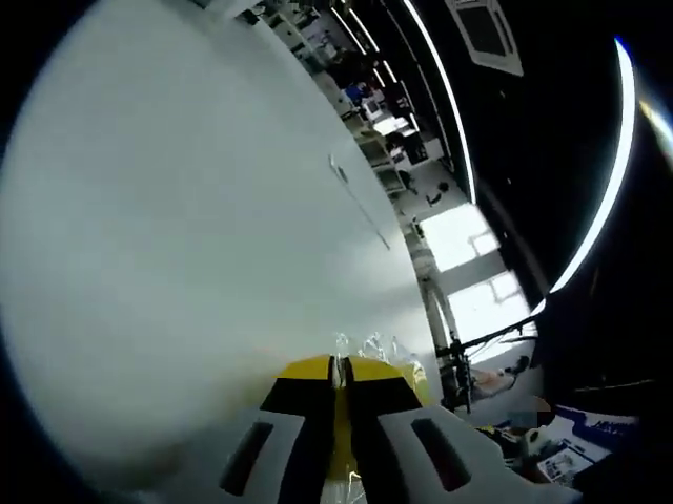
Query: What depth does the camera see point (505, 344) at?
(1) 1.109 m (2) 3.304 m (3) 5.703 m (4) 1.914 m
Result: 2
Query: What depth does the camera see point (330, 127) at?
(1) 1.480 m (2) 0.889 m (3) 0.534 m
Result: 3
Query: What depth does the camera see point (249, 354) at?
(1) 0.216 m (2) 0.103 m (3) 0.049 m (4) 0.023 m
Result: 2
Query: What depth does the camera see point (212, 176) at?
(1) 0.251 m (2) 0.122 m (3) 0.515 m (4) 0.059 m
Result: 2
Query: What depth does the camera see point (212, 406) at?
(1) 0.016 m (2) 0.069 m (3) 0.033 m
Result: 2
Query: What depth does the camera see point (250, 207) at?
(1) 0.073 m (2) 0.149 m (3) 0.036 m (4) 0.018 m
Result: 2
